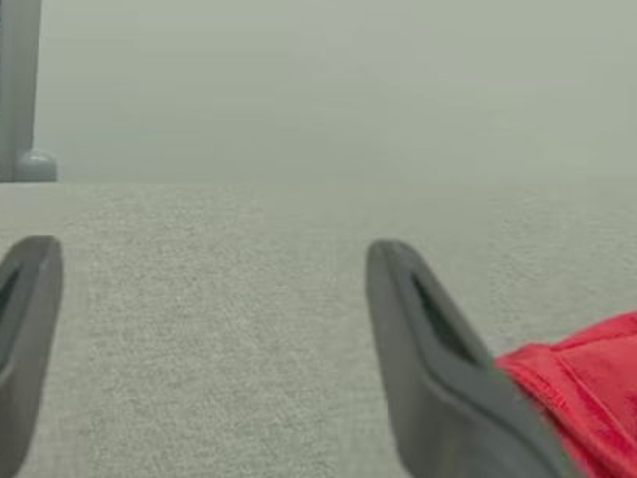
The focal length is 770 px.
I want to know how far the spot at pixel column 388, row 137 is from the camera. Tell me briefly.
Roughly 956 millimetres.
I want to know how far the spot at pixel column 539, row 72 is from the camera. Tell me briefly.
Roughly 1020 millimetres.
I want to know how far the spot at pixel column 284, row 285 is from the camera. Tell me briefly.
Roughly 374 millimetres.
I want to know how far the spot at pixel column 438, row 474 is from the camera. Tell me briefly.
Roughly 86 millimetres.
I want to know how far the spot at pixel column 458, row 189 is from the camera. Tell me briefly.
Roughly 560 millimetres.
